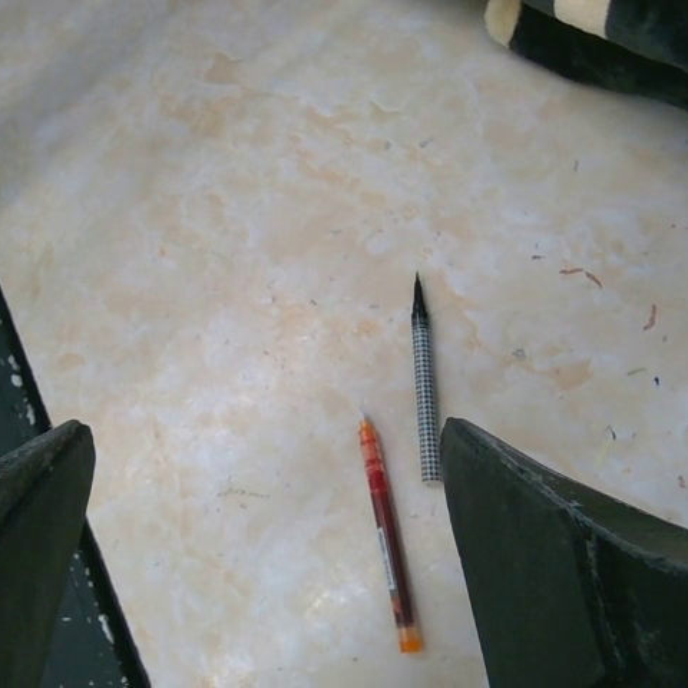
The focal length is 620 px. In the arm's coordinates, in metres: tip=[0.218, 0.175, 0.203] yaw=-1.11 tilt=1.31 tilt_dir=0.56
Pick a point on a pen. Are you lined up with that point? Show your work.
Pen: pixel (374, 466)
Spot straight below the gripper: (396, 536)
Offset right in the picture ≈ -0.009 m
Offset up in the picture ≈ 0.037 m
Picture right, in the arm's axes = (cos(yaw), sin(yaw)) = (cos(-1.11), sin(-1.11)) = (0.445, -0.896)
Picture up, in the arm's axes = (-sin(yaw), cos(yaw)) = (0.896, 0.445)
Move = offset right × picture right + offset up × picture up = -0.009 × (0.445, -0.896) + 0.037 × (0.896, 0.445) = (0.029, 0.025) m
Target = tip + move = (0.218, 0.175) + (0.029, 0.025) = (0.247, 0.200) m
Length of the move = √(0.029² + 0.025²) = 0.038 m
Lined up (within 0.02 m)? 0.038 ≥ 0.02, so no
